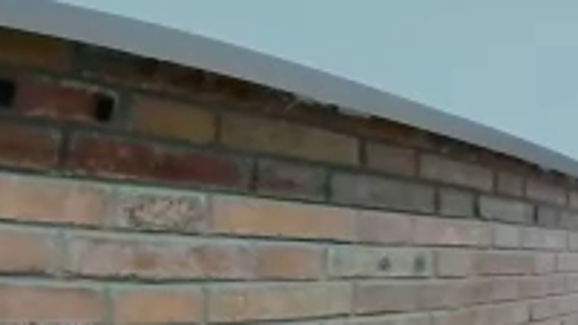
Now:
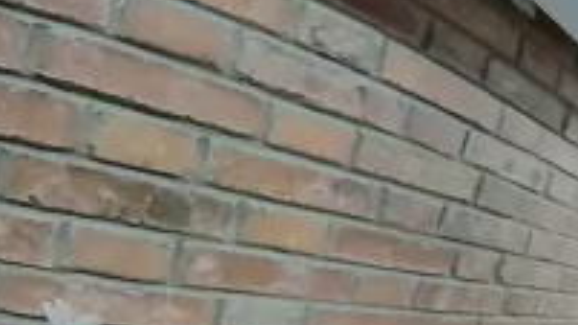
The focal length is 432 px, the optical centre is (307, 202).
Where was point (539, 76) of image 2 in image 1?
[392, 170]
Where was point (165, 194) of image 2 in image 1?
out of view
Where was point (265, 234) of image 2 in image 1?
out of view
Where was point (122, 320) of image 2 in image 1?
out of view
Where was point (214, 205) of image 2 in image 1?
out of view
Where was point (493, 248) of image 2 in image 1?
out of view
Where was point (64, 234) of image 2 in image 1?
out of view
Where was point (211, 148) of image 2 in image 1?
out of view
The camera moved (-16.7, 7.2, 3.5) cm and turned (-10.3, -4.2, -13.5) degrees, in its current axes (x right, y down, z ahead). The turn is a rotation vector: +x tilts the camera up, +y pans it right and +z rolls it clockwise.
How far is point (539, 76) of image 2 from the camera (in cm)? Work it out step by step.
Same point in image 1: (392, 170)
Lens distortion: too large to triangulate
Estimated depth ~ 65.8 cm
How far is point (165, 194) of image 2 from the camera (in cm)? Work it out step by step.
Same point in image 1: out of view, so can't triangulate
Estimated depth ~ 43.6 cm
